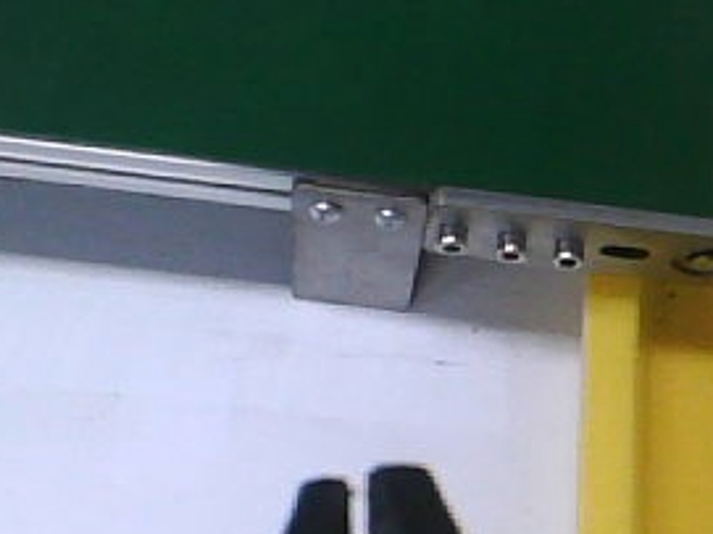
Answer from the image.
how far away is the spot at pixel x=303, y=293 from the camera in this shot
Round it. Roughly 37 cm.
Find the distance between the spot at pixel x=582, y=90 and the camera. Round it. Roughly 32 cm.
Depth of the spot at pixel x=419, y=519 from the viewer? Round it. Roughly 10 cm.
